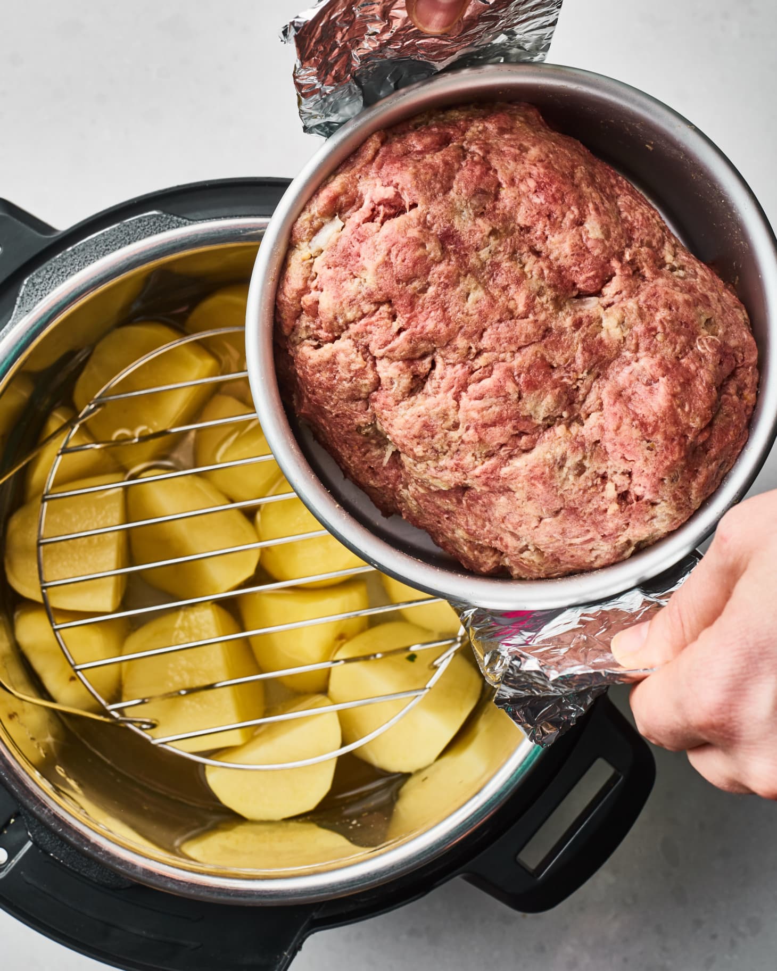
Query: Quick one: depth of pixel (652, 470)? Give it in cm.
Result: The camera is 34.0cm from pixel (652, 470).
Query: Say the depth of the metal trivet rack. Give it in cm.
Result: 46.8cm, roughly.
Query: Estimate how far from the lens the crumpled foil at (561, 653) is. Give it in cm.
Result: Estimated at 39.5cm.
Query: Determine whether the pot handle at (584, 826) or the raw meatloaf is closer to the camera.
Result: The raw meatloaf, I think.
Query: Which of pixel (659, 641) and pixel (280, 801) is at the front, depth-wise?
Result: Pixel (659, 641) is closer.
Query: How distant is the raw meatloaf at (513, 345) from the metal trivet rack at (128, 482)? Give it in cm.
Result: 19.4cm or so.
